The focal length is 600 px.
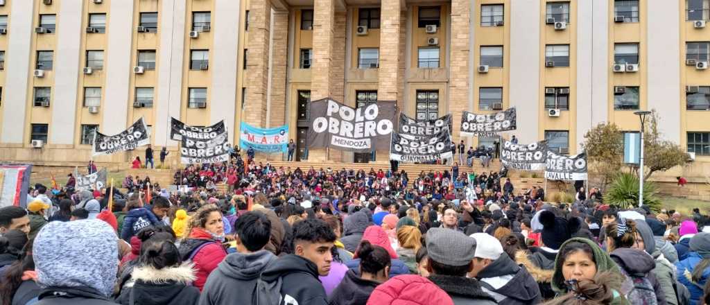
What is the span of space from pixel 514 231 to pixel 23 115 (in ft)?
148

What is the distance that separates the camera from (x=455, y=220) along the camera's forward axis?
27.2ft

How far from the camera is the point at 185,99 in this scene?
43.3 m

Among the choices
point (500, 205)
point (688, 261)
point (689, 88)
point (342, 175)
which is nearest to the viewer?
point (688, 261)

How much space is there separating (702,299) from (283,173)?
27.5 meters

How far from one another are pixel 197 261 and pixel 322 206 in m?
6.86

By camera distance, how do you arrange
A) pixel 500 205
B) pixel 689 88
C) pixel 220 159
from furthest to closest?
pixel 689 88
pixel 220 159
pixel 500 205

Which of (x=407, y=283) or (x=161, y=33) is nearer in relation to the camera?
(x=407, y=283)

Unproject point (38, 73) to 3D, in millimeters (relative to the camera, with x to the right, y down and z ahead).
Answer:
(-23596, -5918, 44844)

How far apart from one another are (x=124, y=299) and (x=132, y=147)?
23718mm

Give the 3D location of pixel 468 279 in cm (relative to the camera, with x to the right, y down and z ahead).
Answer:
(68, 76, 359)

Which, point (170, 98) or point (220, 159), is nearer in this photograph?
point (220, 159)

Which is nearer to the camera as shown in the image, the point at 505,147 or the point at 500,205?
the point at 500,205

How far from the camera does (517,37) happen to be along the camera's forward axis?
39406 millimetres

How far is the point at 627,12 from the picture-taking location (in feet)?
127

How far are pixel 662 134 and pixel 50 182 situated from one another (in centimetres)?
3780

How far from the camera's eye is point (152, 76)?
4400 centimetres

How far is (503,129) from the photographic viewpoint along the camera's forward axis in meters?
29.9

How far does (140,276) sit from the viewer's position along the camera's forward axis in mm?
4105

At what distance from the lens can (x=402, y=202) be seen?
13211 mm

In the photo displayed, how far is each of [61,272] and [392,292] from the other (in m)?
1.60

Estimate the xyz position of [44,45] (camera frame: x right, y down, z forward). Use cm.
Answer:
(-2355, -811, 4556)

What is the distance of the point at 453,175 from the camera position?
29.5 metres
